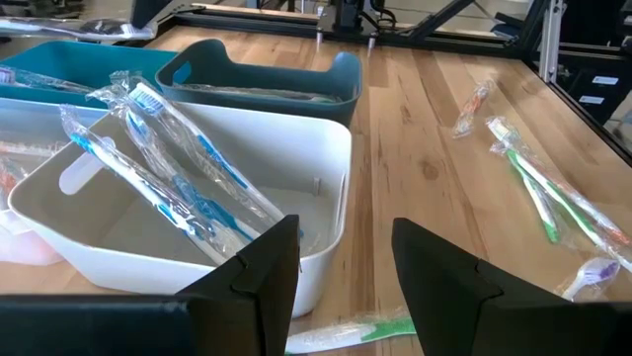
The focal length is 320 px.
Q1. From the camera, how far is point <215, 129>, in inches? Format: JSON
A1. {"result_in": 11.0}

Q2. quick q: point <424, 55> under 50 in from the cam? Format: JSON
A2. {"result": true}

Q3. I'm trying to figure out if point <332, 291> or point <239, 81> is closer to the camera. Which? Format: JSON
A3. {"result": "point <332, 291>"}

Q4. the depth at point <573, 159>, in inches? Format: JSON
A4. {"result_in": 15.4}

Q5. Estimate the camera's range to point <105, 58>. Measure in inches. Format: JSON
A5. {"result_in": 16.1}

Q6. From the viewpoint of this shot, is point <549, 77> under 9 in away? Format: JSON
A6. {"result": false}

